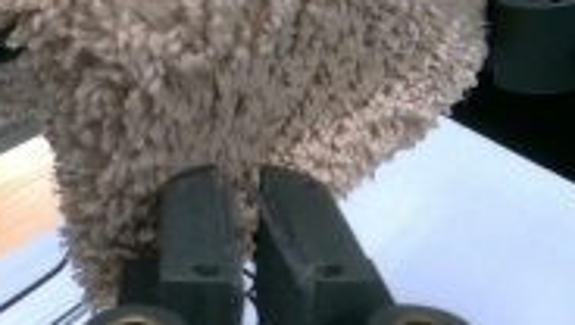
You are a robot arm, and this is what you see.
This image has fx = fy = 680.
Estimate the camera's range to the spot at pixel <67, 170>. Report lengths in millimetres. No need to be exact.
About 91mm
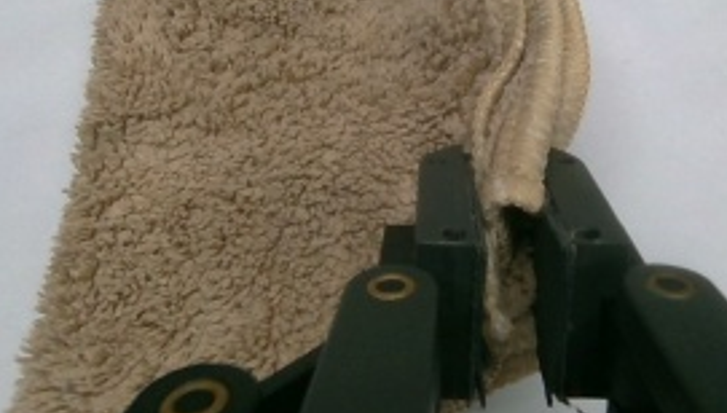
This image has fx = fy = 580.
Estimate the camera's range to the spot at pixel <22, 215>. Report lengths in millimetres. No need to be exact.
About 164mm
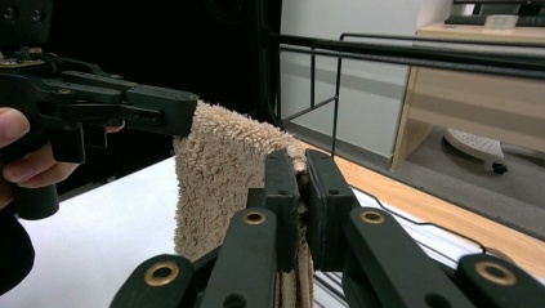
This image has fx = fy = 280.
Estimate the camera's range to the spot at pixel <295, 72>. Report lengths in millimetres. No need to be exact.
About 1795mm
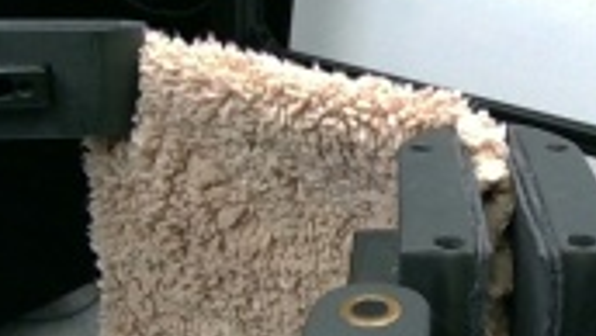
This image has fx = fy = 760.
Estimate the camera's range to the spot at pixel <362, 29>. Report lengths in millimetres. No need to be exact.
About 1666mm
